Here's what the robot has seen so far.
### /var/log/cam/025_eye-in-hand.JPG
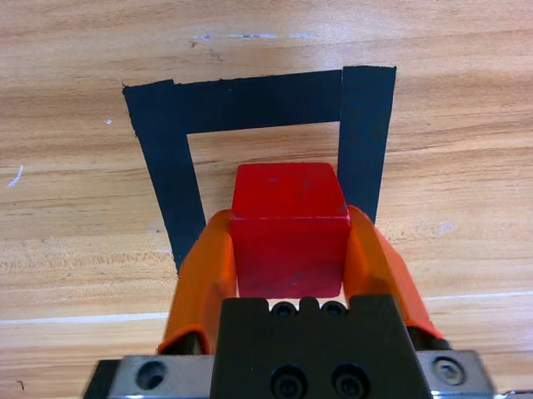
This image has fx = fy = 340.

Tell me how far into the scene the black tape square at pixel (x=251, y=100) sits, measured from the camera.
Maybe 5.1 in.
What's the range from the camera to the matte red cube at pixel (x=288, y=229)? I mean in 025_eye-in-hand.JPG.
4.3 in.
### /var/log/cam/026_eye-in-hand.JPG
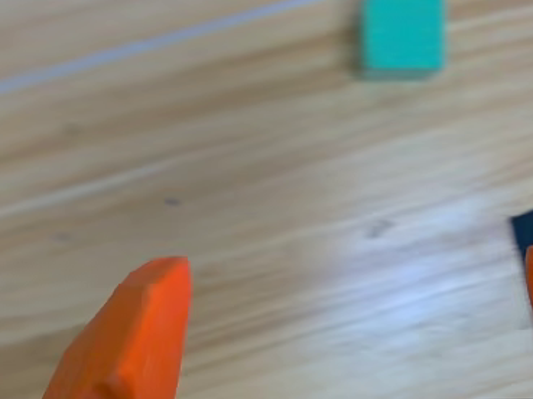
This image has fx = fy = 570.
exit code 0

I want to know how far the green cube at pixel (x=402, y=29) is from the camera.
It's roughly 11.3 in from the lens.
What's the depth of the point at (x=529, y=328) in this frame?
I'd say 12.9 in.
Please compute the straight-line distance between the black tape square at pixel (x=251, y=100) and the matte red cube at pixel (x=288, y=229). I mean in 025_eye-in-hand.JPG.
The distance is about 2.1 in.
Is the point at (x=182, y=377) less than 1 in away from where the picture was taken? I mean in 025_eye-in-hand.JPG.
nope
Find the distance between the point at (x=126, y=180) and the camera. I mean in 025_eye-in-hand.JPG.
The camera is 5.8 in from the point at (x=126, y=180).
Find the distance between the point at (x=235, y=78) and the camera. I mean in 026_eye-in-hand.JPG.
13.1 in.
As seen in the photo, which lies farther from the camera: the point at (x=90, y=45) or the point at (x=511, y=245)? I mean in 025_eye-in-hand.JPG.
Looks like the point at (x=511, y=245).
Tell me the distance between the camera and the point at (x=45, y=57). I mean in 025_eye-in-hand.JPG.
I'd estimate 4.7 in.
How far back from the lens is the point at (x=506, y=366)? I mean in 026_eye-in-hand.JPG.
That's 13.0 in.
